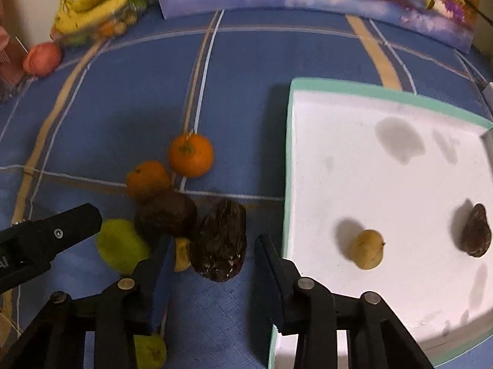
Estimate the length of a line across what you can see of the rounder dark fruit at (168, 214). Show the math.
Real size ≈ 4.5 cm
Edges: (134, 219), (197, 211)
Size in the image = sqrt((197 - 134)^2 + (219 - 211)^2) = 64 px
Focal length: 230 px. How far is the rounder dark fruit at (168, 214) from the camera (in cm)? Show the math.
Distance = focal length * real size / size in the image = 230 * 4.5 / 64 = 16.2 cm
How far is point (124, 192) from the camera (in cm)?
19.7
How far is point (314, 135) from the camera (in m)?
0.18
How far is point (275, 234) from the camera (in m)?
0.16
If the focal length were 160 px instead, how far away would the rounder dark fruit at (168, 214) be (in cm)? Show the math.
Distance = focal length * real size / size in the image = 160 * 4.5 / 64 = 11.2 cm
